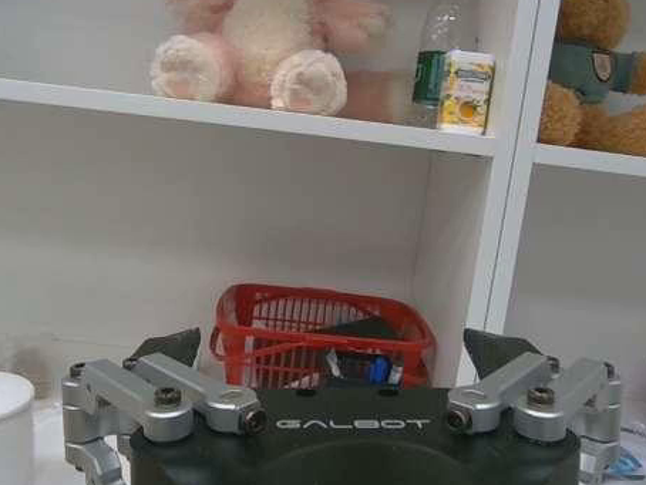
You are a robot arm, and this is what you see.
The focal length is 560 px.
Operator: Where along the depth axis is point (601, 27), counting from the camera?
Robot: Estimated at 634 mm.
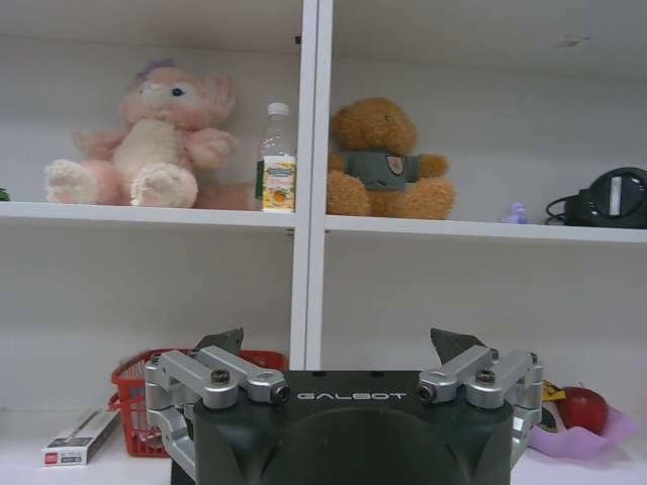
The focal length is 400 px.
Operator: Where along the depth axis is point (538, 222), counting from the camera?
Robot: Estimated at 778 mm.
